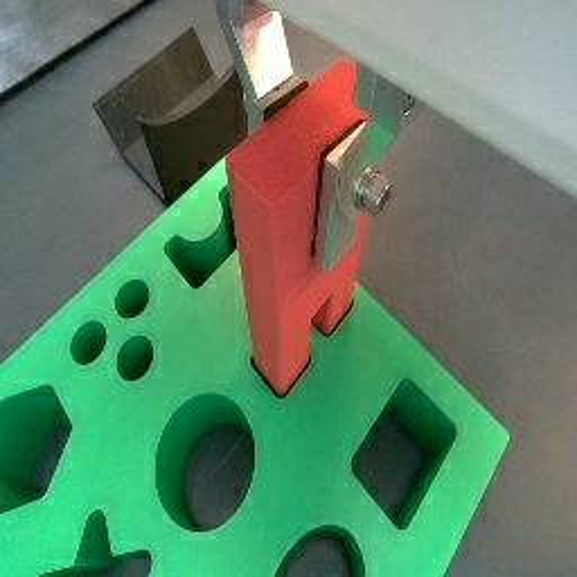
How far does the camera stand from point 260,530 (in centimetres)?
17.3

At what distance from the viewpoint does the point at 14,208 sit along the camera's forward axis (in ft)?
1.054

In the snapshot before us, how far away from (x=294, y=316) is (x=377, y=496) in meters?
0.125

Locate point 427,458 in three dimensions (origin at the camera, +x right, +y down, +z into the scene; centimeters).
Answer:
(9.5, 8.2, 22.9)

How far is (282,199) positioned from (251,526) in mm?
128

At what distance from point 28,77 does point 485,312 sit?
19.72 inches

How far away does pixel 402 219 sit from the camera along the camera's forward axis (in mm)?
309

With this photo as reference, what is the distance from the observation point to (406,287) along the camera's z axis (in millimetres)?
282

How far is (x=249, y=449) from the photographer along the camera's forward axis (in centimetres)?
23.3

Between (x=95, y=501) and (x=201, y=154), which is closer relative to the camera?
(x=95, y=501)

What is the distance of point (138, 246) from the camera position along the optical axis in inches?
9.47

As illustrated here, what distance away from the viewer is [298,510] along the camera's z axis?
0.577 ft

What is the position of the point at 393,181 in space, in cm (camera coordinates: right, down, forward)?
(10.3, -7.6, 32.6)

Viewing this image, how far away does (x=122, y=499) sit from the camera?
0.179 metres

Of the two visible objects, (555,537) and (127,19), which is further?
(127,19)

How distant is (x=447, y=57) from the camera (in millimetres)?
63

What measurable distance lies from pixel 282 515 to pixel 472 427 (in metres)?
0.108

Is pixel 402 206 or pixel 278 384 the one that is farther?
pixel 402 206

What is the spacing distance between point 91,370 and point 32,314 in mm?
113

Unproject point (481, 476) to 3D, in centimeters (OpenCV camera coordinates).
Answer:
(10.3, 7.2, 18.0)

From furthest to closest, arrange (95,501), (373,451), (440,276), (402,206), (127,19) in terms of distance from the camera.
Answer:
(127,19) > (402,206) > (440,276) > (373,451) > (95,501)

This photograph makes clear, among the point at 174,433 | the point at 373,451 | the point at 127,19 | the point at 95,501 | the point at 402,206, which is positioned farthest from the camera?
the point at 127,19
